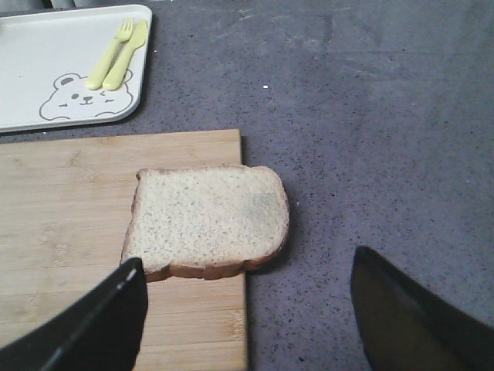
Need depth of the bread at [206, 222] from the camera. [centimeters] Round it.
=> 32 centimeters
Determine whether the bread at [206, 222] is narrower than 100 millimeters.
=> no
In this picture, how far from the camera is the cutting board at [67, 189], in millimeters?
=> 376 millimeters
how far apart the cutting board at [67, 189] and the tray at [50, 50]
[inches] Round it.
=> 11 inches
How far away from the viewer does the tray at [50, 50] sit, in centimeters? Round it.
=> 56 centimeters
